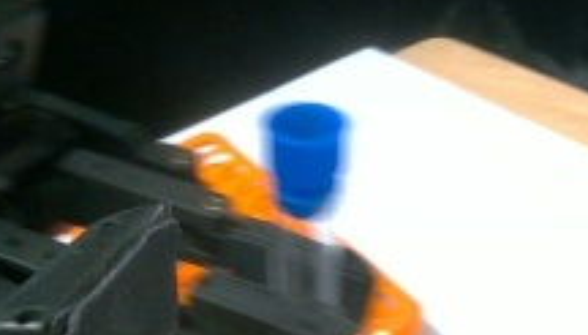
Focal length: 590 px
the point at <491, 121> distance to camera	0.489 m
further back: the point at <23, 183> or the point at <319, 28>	the point at <319, 28>
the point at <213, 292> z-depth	0.129 m
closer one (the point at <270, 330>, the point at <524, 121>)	the point at <270, 330>
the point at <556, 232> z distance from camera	0.371 m
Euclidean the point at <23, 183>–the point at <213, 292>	0.069 m
